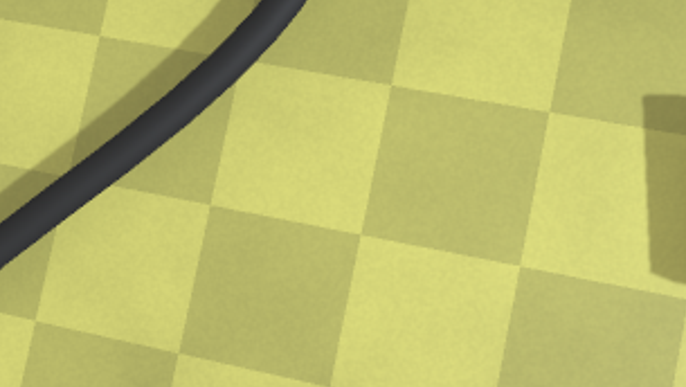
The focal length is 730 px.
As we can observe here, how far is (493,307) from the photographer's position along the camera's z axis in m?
0.120

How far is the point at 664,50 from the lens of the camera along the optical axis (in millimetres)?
128

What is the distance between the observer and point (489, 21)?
0.417ft

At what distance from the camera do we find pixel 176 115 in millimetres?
116

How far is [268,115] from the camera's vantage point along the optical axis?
122 mm

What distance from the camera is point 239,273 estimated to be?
0.118m

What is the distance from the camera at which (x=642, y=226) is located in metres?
0.123

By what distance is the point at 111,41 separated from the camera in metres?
0.123

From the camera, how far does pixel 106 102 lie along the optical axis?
121 mm

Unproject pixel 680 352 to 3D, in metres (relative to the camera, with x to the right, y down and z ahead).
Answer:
(0.050, 0.024, 0.120)

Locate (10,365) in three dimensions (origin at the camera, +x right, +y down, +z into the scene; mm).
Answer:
(-55, 28, 113)
